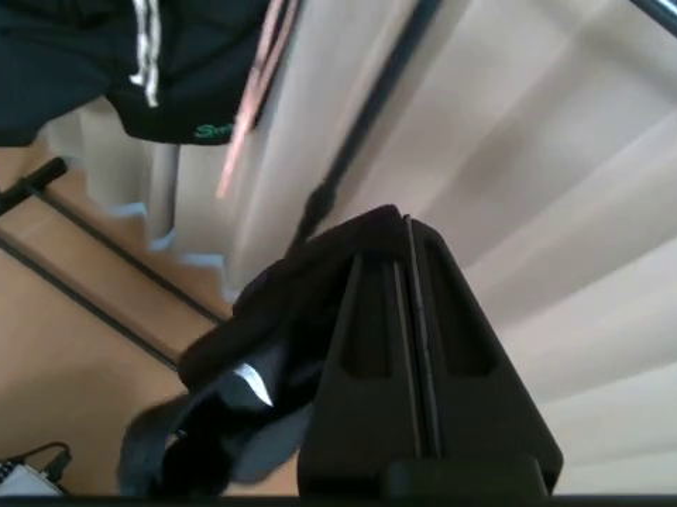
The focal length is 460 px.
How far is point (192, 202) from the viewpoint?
1.14 metres

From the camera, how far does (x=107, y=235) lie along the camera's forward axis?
4.430 ft

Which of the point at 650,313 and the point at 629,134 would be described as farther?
the point at 650,313

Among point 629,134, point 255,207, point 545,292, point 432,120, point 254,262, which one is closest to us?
point 629,134

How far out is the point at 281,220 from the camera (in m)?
1.08

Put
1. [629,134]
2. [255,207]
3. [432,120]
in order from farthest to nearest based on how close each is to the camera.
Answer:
1. [255,207]
2. [432,120]
3. [629,134]

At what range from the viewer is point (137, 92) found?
0.65 meters

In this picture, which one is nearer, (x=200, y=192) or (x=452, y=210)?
(x=452, y=210)

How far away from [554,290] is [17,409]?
3.900 feet

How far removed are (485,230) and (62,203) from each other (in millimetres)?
1192

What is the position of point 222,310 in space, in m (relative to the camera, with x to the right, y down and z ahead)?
(-0.332, 0.165, 1.356)

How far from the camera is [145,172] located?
119.9 centimetres

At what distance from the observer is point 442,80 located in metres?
0.60

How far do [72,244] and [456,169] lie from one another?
1.08 metres

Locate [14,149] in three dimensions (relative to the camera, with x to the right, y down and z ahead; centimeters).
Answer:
(-92.0, -29.6, 136.3)

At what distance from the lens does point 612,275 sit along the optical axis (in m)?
0.68

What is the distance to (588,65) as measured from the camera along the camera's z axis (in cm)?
52.9

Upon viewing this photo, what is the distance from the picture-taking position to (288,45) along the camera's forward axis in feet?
2.22

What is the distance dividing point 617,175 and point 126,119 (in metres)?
0.74

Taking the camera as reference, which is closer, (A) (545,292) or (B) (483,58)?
(B) (483,58)

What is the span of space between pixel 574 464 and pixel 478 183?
80.9cm

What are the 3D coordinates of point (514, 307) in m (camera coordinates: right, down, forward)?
(0.335, 0.103, 0.857)

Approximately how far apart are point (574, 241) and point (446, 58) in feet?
1.13
